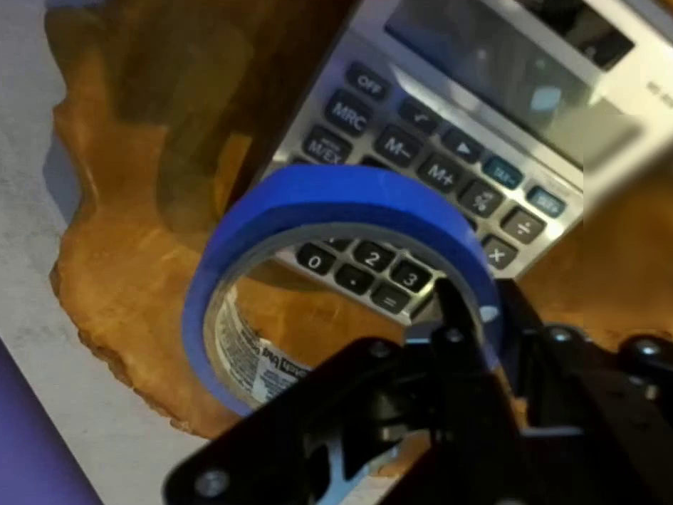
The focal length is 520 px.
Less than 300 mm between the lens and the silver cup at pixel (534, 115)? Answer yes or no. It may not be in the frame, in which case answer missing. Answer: missing
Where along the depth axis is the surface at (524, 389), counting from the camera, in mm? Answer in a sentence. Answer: That's 133 mm.
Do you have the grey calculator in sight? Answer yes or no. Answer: Yes.
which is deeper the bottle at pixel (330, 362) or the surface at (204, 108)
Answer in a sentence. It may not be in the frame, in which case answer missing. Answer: missing
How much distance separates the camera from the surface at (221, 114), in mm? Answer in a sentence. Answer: It's about 180 mm away.
